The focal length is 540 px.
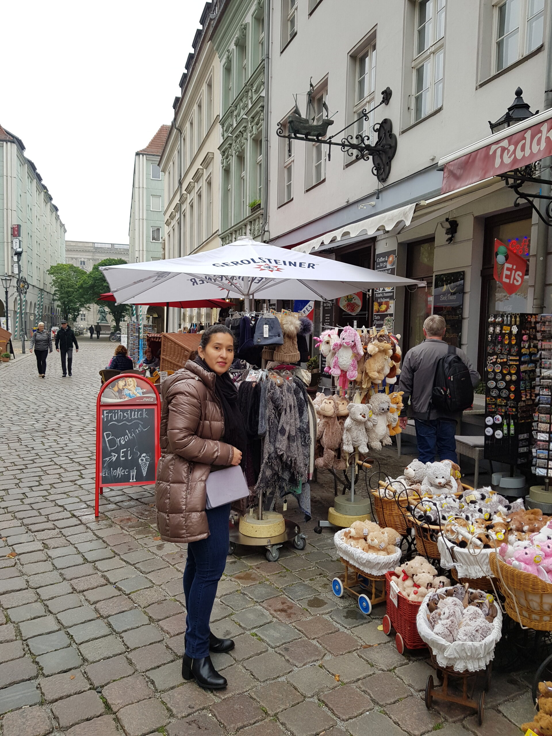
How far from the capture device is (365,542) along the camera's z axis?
3650 mm

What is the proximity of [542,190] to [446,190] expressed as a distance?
135cm

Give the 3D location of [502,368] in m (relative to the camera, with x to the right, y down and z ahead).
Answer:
(2.32, 0.01, 5.57)

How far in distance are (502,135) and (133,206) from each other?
6354 cm

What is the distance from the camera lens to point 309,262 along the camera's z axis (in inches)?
203

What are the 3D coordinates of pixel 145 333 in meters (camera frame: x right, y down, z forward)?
(-4.33, -1.16, 18.06)

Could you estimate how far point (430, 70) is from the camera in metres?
7.87

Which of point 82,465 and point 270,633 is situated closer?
point 270,633

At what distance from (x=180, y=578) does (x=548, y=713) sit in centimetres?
251

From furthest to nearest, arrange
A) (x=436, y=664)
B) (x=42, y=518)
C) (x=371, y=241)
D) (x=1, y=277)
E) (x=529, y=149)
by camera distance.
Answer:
1. (x=1, y=277)
2. (x=371, y=241)
3. (x=42, y=518)
4. (x=529, y=149)
5. (x=436, y=664)

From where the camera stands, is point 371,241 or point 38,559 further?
point 371,241

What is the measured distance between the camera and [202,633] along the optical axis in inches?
108

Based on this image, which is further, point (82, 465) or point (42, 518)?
point (82, 465)

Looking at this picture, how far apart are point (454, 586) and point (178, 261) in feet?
11.7

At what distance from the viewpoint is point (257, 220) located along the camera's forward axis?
16016 millimetres

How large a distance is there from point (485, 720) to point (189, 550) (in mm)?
1625

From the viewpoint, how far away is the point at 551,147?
3.88 meters

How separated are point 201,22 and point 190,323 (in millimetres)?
13393

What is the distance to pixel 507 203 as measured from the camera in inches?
255

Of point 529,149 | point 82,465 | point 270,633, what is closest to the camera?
point 270,633

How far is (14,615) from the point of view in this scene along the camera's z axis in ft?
11.4

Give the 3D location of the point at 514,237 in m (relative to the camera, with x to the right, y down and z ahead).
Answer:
(2.92, -1.60, 6.68)

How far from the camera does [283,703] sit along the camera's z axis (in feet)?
8.75
